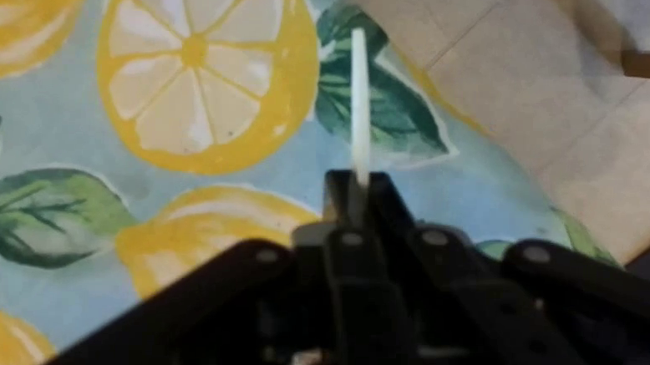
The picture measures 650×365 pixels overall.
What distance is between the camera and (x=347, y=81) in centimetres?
19.4

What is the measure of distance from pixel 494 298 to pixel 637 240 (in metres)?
0.993

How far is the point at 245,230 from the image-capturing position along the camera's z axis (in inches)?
7.93

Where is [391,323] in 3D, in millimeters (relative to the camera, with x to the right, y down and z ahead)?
(10, 21, 98)

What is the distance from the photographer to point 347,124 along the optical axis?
0.195m

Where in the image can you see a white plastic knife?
[359,95]

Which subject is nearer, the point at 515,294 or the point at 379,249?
the point at 515,294

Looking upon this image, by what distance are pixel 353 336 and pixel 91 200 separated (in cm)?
13.7

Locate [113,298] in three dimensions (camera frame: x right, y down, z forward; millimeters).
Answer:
(-73, 40, 207)

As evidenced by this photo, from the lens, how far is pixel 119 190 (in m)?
0.201

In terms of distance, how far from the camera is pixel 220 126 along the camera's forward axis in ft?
0.644

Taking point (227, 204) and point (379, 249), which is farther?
point (227, 204)

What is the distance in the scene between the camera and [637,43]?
3.037 feet

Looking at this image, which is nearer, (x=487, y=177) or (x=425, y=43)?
(x=487, y=177)

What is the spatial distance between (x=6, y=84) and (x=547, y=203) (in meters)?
0.182

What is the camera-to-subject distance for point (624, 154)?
964 mm

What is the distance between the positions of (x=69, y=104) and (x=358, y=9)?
0.100 metres

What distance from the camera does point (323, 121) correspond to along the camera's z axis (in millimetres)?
195
